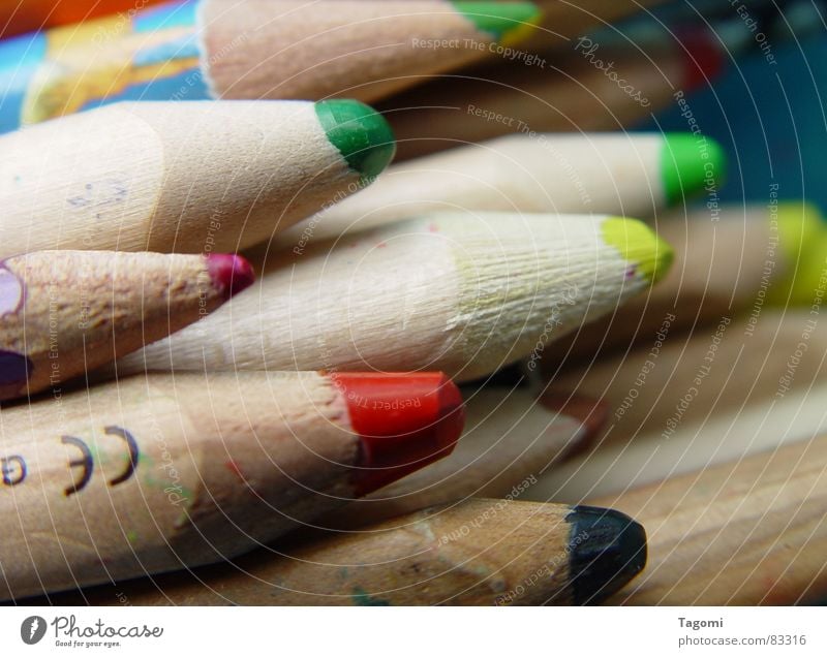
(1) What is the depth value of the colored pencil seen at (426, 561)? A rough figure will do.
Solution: About 0.08 m.
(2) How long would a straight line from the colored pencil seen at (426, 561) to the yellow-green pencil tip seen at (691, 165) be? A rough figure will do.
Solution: About 0.04 m.
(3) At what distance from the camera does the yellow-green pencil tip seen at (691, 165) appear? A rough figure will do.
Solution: About 0.10 m.
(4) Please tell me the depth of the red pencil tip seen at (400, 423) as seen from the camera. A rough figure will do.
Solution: About 0.08 m.
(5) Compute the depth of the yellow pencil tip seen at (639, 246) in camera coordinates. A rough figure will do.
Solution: About 0.09 m.
